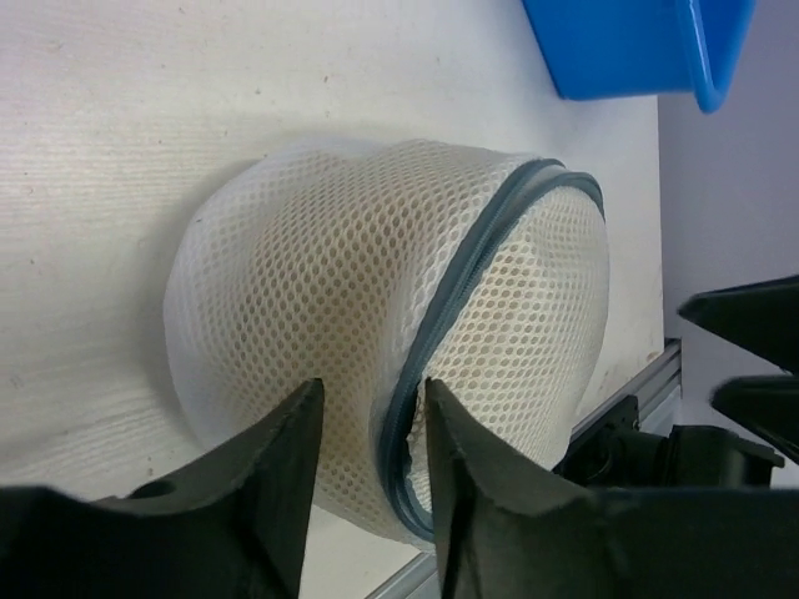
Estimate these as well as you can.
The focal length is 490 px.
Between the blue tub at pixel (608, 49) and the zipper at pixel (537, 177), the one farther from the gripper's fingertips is the blue tub.
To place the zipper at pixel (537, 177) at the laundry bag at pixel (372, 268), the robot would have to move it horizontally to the left in the image.
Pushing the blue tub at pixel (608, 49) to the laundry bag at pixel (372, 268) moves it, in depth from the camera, closer
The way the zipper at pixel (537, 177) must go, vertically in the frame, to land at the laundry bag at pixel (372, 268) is down.
